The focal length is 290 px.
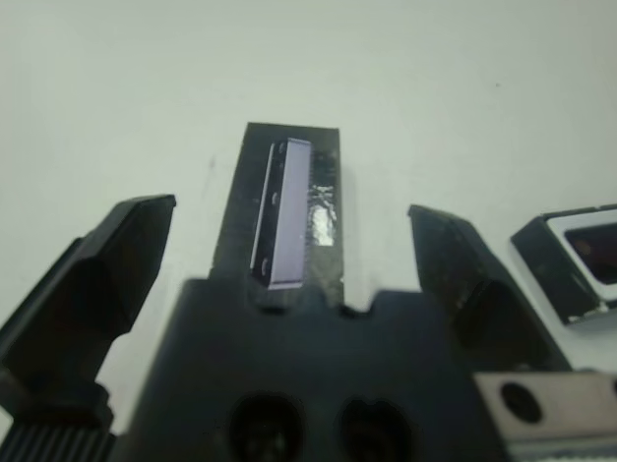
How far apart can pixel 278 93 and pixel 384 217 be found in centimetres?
13.0

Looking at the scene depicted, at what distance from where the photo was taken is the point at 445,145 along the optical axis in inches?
7.91

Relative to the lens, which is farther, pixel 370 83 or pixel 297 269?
pixel 370 83

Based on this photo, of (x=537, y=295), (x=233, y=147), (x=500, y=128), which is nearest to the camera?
(x=537, y=295)

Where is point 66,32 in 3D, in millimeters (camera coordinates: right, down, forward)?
(-228, -188, 254)

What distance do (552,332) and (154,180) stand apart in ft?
0.70

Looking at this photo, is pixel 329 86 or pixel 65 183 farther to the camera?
pixel 329 86

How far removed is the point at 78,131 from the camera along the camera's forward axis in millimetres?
181

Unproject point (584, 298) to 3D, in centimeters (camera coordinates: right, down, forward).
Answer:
(11.6, 2.8, 12.7)

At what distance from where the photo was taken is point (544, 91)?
250mm

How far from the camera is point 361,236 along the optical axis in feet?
0.51

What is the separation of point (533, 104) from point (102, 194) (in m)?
0.31

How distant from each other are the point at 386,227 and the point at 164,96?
0.602 ft

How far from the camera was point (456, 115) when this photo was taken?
22.1 centimetres

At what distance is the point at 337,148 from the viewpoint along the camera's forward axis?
0.501ft

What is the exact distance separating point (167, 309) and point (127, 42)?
258 mm

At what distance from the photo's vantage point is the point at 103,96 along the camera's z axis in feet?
0.67

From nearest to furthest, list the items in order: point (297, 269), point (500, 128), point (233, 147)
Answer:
point (297, 269)
point (233, 147)
point (500, 128)

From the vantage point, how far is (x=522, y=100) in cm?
24.0

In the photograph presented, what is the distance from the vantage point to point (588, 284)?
12.6 cm

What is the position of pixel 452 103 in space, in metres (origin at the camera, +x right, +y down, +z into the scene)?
(0.109, -0.097, 0.229)

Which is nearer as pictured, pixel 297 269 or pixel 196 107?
pixel 297 269

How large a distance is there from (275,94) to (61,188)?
153 mm
